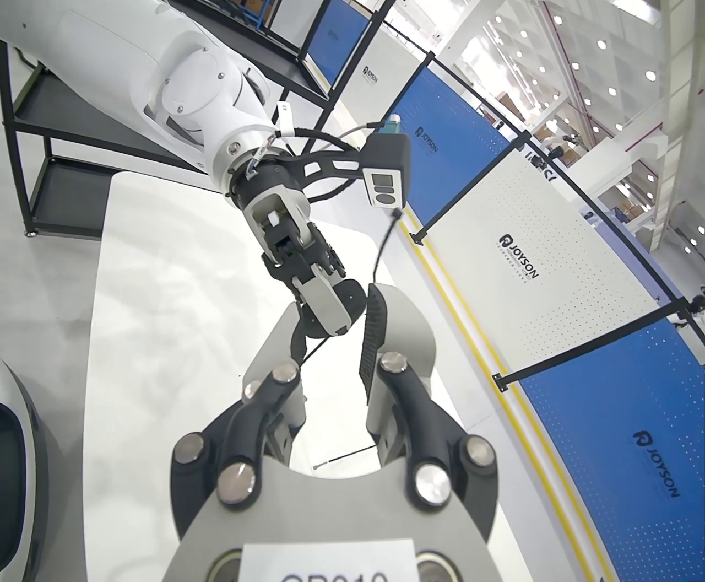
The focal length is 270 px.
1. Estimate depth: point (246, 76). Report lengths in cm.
approx. 25.9cm
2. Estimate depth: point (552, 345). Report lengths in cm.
approx. 138.8cm
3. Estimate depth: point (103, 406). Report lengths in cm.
approx. 23.8cm
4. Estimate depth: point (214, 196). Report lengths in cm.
approx. 48.2cm
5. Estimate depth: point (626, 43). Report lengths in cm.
approx. 227.1cm
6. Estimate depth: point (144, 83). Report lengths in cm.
approx. 21.5cm
